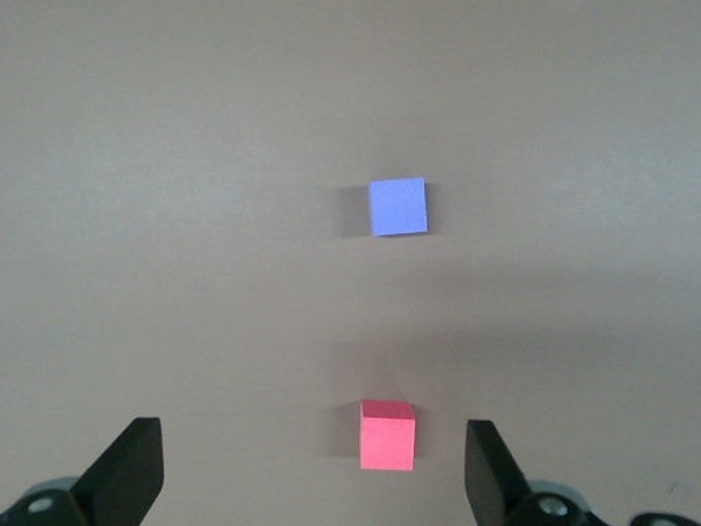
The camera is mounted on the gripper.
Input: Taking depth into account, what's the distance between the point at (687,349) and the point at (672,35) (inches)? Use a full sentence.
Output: The point at (687,349) and the point at (672,35) are 15.4 in apart.
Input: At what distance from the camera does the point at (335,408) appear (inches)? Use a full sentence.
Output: From the lens, the point at (335,408) is about 25.9 in away.
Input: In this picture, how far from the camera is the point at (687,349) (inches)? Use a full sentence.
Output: The camera sees the point at (687,349) at a depth of 25.8 in.
